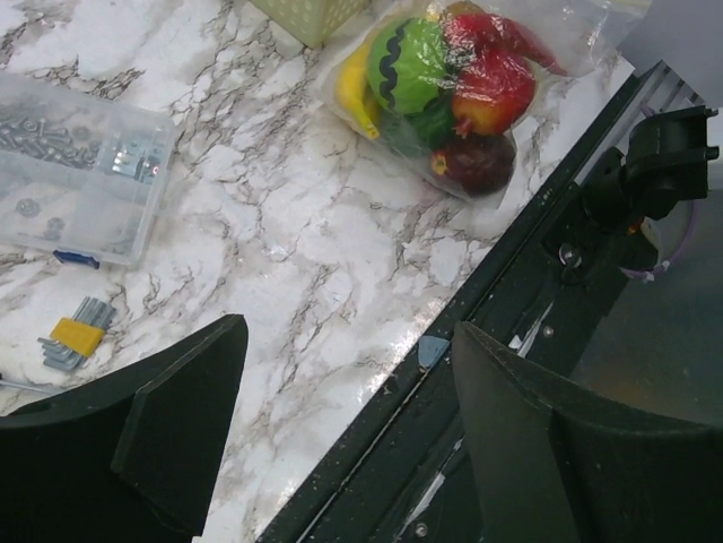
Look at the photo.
**Question:** Straight-line distance, gripper fingertips to the pale green basket located at (310, 22)? Answer in inches. Roughly is fine. Just the number.
**Answer:** 16

